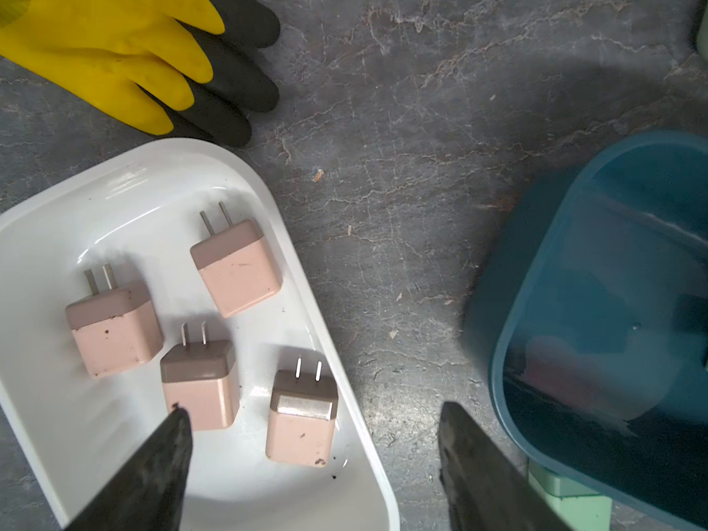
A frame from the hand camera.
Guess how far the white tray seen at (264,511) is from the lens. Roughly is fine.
24 cm

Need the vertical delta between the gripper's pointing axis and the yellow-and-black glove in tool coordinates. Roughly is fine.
Up by 11 cm

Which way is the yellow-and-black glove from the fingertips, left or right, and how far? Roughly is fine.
Left by 12 cm

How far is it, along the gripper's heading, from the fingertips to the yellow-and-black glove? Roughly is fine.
17 cm

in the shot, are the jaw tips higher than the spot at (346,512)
Yep

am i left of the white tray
Nope

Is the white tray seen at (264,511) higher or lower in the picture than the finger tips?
Lower

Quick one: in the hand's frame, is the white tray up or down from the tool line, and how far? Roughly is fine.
Down by 18 cm

